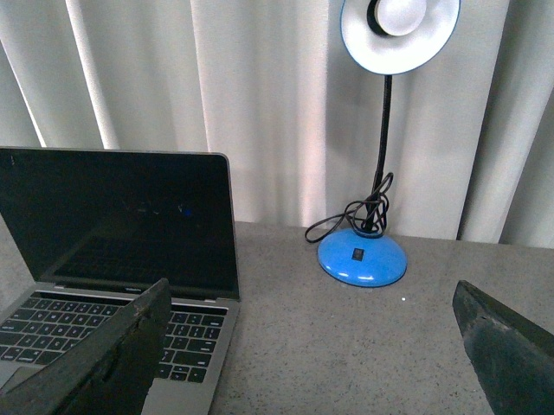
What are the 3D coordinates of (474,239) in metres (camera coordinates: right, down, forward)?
(0.345, 0.049, 0.598)

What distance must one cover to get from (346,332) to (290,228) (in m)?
0.250

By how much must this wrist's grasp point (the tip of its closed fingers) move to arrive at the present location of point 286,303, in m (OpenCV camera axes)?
(0.005, 0.102, 0.370)

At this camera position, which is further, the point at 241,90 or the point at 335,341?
the point at 241,90

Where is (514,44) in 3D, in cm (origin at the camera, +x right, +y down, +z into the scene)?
(31.8, -22.4, 45.7)

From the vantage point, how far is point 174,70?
0.555m

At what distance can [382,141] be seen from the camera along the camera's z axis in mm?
497

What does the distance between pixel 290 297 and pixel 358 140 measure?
278 millimetres

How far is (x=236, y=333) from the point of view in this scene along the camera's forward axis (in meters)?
0.424

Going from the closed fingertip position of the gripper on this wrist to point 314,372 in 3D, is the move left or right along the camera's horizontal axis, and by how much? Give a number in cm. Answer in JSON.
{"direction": "right", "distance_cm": 3.3}

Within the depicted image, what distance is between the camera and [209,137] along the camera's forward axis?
570mm

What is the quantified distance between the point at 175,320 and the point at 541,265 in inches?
22.05

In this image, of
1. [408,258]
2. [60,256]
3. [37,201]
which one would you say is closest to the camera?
[37,201]

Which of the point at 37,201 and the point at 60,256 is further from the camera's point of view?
the point at 60,256

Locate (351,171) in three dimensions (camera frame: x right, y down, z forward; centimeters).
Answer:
(12.7, -7.0, 59.7)

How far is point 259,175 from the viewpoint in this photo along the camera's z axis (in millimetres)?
612

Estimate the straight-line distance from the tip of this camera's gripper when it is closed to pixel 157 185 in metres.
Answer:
0.312

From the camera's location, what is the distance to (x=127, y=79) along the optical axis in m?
0.560

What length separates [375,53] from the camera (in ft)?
1.221

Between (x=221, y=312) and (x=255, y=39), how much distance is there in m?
0.390

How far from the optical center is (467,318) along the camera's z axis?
0.092 meters

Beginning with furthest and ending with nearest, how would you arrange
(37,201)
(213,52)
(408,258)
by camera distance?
(408,258) → (213,52) → (37,201)

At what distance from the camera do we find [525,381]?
0.074m

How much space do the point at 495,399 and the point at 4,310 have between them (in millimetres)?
557

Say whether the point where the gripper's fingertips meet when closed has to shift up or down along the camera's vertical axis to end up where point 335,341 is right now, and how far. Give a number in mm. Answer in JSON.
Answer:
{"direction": "down", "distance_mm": 134}

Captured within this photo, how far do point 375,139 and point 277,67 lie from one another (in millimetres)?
194

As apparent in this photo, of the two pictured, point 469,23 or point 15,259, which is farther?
point 15,259
